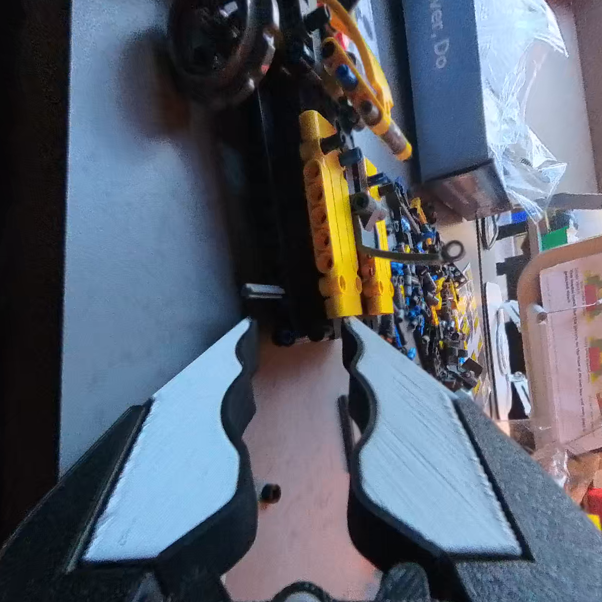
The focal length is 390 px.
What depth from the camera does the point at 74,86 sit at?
4.62 inches

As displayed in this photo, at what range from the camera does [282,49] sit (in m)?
0.152

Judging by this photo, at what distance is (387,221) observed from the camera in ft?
0.982

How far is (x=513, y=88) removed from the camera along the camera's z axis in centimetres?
45.2

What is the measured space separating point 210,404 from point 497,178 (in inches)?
14.56

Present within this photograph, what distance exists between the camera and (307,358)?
7.32 inches

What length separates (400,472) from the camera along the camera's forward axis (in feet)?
0.237

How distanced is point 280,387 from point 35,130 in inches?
4.51

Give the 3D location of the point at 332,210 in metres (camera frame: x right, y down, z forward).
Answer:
(0.011, -0.030, 0.150)

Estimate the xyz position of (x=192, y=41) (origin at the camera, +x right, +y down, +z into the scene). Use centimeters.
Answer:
(-3.4, -7.8, 13.8)

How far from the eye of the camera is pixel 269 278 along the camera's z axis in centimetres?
16.1

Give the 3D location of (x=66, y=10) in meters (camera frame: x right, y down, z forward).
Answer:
(-0.063, -0.076, 0.121)

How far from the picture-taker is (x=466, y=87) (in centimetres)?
34.3

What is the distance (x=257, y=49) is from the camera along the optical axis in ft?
0.428
